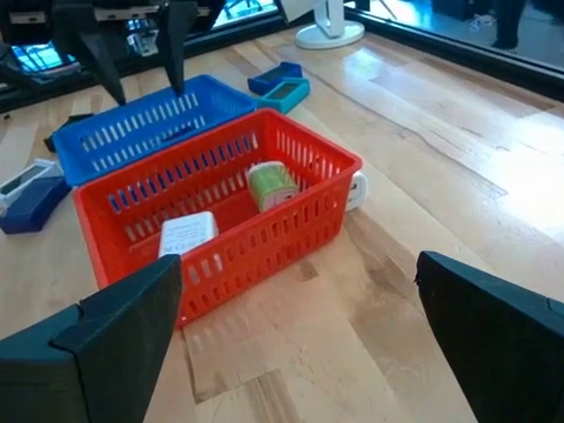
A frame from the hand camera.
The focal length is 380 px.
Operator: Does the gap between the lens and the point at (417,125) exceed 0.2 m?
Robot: yes
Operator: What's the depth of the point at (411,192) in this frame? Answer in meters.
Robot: 0.287 m
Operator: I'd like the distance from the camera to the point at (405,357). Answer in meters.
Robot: 0.190 m
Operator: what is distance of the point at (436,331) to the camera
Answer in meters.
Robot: 0.099 m
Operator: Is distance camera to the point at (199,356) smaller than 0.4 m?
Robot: yes
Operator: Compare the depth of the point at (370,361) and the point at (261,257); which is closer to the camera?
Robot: the point at (370,361)
